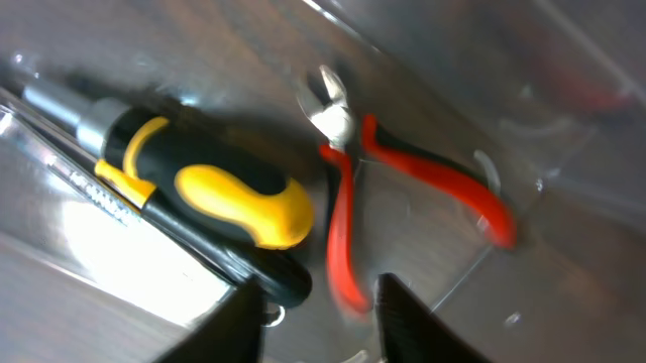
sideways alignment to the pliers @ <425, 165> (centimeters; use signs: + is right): 4.6
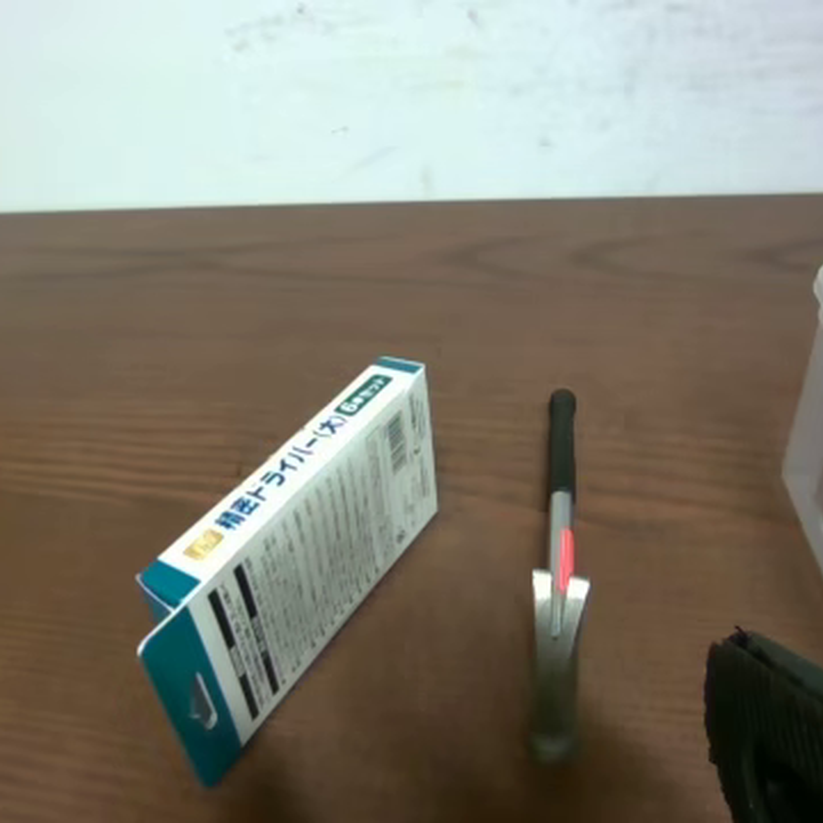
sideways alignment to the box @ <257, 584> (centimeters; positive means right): -2.4
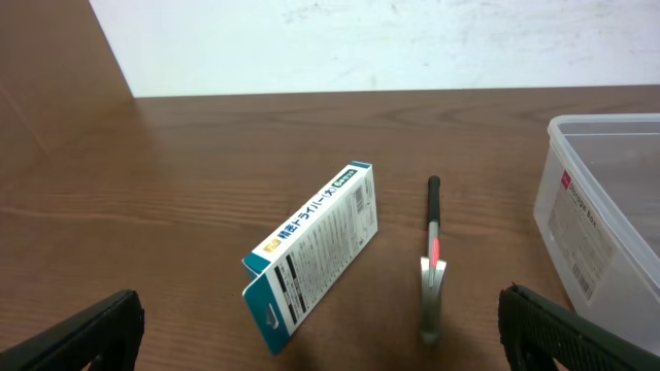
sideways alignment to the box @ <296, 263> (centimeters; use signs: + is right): -2.4
